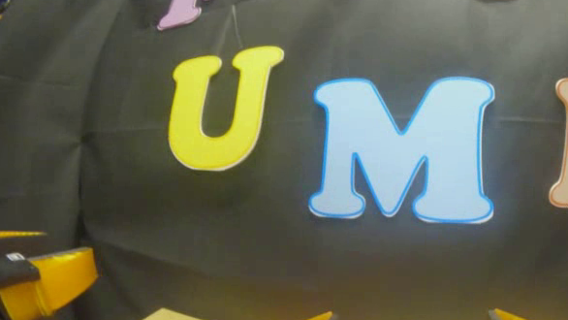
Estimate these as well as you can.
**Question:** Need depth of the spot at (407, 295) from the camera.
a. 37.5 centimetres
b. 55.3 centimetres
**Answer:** b. 55.3 centimetres

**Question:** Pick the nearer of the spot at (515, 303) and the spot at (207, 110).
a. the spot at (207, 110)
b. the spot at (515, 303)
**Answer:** b. the spot at (515, 303)

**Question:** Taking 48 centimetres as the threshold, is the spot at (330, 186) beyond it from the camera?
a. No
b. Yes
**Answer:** b. Yes

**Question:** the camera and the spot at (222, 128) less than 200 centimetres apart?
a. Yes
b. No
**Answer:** a. Yes

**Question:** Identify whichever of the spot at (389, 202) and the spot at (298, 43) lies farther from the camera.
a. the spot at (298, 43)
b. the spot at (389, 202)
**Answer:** a. the spot at (298, 43)

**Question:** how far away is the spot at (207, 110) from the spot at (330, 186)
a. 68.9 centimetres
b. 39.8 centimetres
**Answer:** b. 39.8 centimetres

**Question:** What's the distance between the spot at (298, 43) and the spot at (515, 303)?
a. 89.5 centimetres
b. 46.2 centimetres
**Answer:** a. 89.5 centimetres

